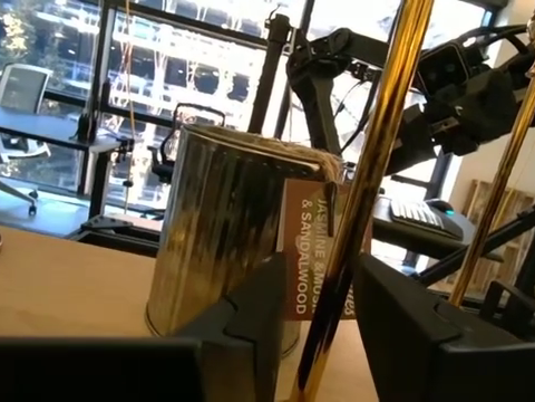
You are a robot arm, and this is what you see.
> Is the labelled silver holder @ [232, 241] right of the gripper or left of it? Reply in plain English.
The lateral correction needed for the labelled silver holder @ [232, 241] is to the left.
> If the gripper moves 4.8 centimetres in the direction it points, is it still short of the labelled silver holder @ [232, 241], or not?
No.
